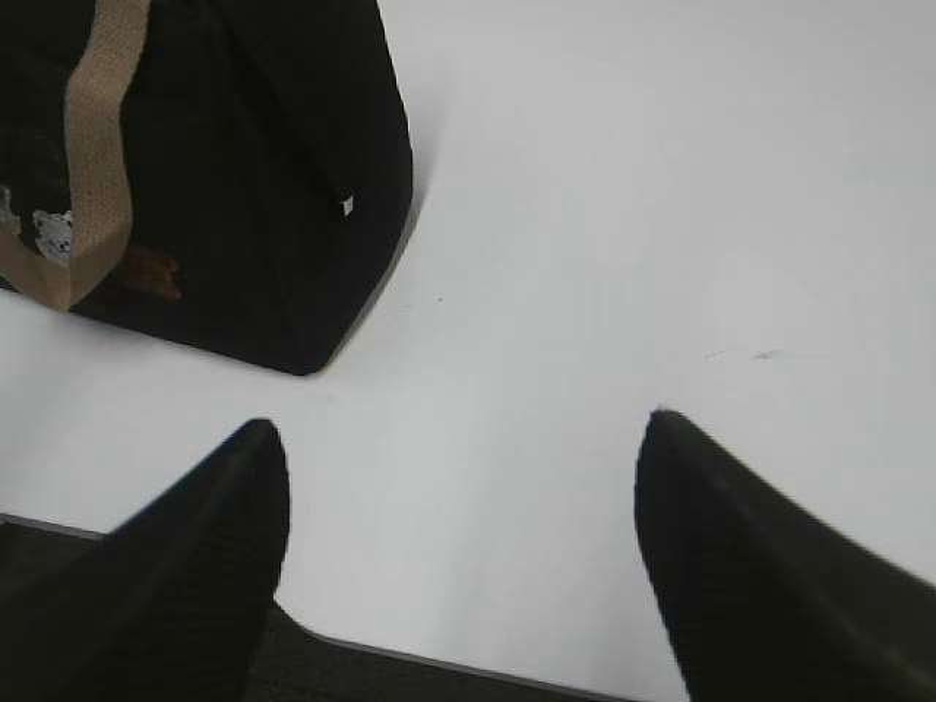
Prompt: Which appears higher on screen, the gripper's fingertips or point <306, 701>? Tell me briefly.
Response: In the picture, the gripper's fingertips appear higher than point <306, 701>.

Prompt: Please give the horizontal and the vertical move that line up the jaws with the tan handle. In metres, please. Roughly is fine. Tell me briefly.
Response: Shift 0.14 metres left and 0.04 metres up.

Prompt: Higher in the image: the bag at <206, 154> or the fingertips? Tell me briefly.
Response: The bag at <206, 154> is higher in the image.

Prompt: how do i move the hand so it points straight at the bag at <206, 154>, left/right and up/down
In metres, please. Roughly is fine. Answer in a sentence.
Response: Move 0.10 metres left and 0.01 metres up to align with the bag at <206, 154>.

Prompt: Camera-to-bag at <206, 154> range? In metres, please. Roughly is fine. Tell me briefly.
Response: 0.30 metres, roughly.

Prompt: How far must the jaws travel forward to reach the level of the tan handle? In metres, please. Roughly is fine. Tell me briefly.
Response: It's 0.20 metres.

